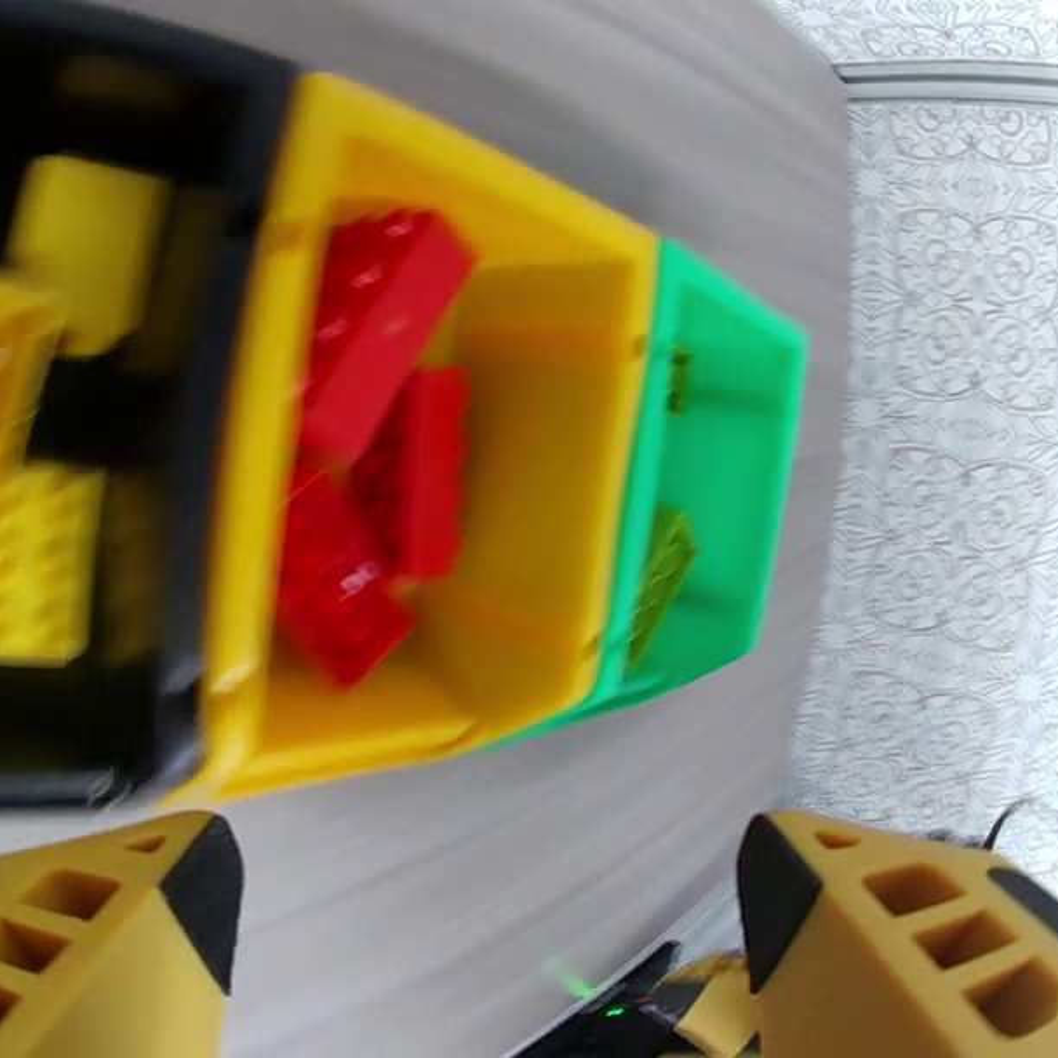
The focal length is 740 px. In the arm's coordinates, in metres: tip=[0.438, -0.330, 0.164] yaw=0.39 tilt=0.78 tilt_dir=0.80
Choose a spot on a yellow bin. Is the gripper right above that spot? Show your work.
Yellow bin: pixel (547, 324)
Spot straight below the gripper: (252, 707)
Error right in the picture: about 0.115 m
Error up in the picture: about 0.080 m
Picture right, in the arm's axes = (cos(yaw), sin(yaw)) = (cos(0.39), sin(0.39)) = (0.925, 0.380)
Picture up, in the arm's axes = (-sin(yaw), cos(yaw)) = (-0.380, 0.925)
Move = error right * picture right + error up * picture up = 0.115 * (0.925, 0.380) + 0.080 * (-0.380, 0.925) = (0.076, 0.118) m
Target = tip + move = (0.438, -0.330) + (0.076, 0.118) = (0.514, -0.212) m
Length of the move = sqrt(0.076^2 + 0.118^2) = 0.140 m
Lined up (within 0.02 m)? 0.140 >= 0.02, so no
